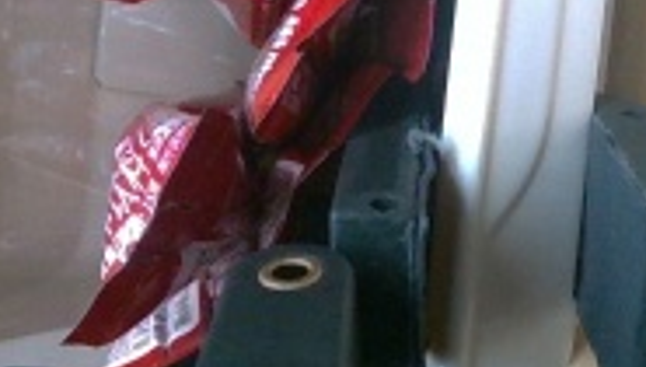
From the camera, how far is the point at (343, 110) in inches? Roughly is fine. Don't use digits.
Four inches.
From the camera, how far is the point at (57, 26) in inches? Roughly is fine. Don't use digits.
Six inches.
From the camera, how far is the point at (588, 211) in inches? Roughly is fine. Don't use digits.
Three inches.
From the camera, how far is the point at (553, 298) in inches? Roughly is fine. Don't use digits.
Four inches.
From the camera, how far is the point at (323, 120) in inches? Roughly is fine. Don't use digits.
Four inches.
